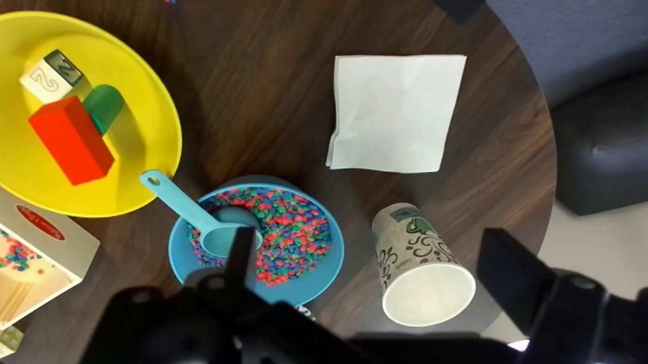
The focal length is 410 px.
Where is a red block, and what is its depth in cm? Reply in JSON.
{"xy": [61, 121], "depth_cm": 29.7}
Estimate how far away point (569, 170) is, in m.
1.123
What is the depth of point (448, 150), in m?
0.440
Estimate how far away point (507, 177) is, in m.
0.465
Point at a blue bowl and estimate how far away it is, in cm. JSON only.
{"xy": [302, 288], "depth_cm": 46.9}
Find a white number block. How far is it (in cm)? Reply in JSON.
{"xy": [53, 76], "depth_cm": 33.6}
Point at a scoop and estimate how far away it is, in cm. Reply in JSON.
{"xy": [219, 225], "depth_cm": 39.0}
